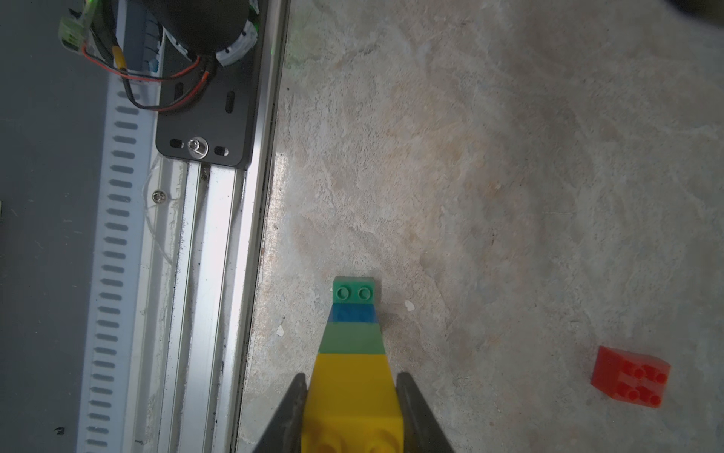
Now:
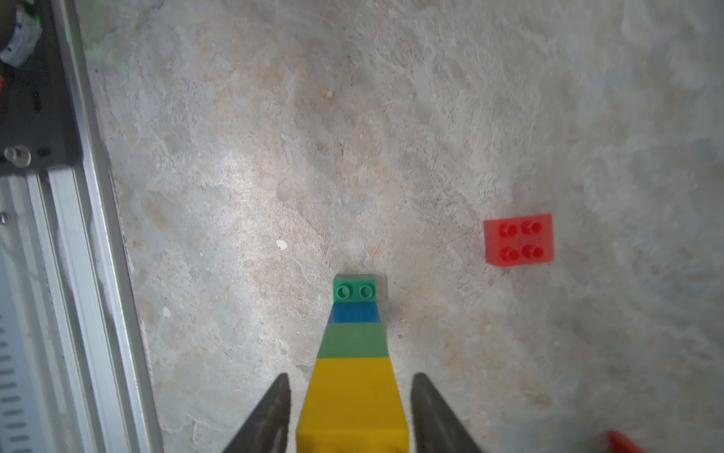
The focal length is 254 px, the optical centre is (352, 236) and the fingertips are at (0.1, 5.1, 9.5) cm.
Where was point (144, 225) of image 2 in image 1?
[285, 244]
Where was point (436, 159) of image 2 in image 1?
[574, 277]
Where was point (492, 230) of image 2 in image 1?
[606, 358]
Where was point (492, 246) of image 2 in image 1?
[602, 372]
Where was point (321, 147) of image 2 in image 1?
[474, 230]
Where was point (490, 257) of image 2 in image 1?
[597, 381]
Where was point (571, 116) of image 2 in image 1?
[706, 280]
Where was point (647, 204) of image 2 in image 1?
out of view
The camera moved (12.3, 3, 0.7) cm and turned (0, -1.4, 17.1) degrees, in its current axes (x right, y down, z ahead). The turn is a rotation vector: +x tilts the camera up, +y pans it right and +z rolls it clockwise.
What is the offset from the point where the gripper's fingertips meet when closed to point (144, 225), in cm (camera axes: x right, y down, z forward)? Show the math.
Match in image 1: (285, 244)
Lens distortion: small
With the camera's turn undone = (285, 244) rotated by (0, 1.4, -17.1) degrees = (297, 262)
Disparity in x = 297 - 144 = 153 px
Pixels from centre = 297 - 352 = -55 px
Depth = (focal length * move right - pixels from centre * move ahead) / disparity = (254 * 12.3 - (-55) * 0.7) / 153 = (3124.2 - (-38.5)) / 153 = 3162.7 / 153 = 20.7 cm
Right of the camera = (x - centre x) * depth / focal length = (144 - 352) * 20.7 / 254 = -17.0 cm
Down from the camera = (y - centre y) * depth / focal length = (225 - 236) * 20.7 / 254 = -0.9 cm
From the fingertips = (right, down, depth) - fingertips = (-17.0, -0.9, 20.7) - (0.1, 5.1, 9.5) = (-17.1, -6.0, 11.2) cm
Between the fingers? no
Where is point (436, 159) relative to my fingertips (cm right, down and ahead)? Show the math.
Match in image 1: (574, 277)
Lens distortion: small
With the camera's turn undone = (574, 277) rotated by (0, 1.4, -17.1) degrees = (587, 208)
Disparity in x = 587 - 436 = 151 px
Pixels from centre = 587 - 352 = 235 px
Depth = (focal length * move right - pixels from centre * move ahead) / disparity = (254 * 12.3 - 235 * 0.7) / 151 = (3124.2 - 164.5) / 151 = 2959.7 / 151 = 19.6 cm
Right of the camera ~ 6.4 cm
Down from the camera ~ -5.5 cm
From the fingertips = (right, down, depth) - fingertips = (6.4, -5.5, 19.6) - (0.1, 5.1, 9.5) = (6.3, -10.6, 10.1) cm
Between the fingers? no
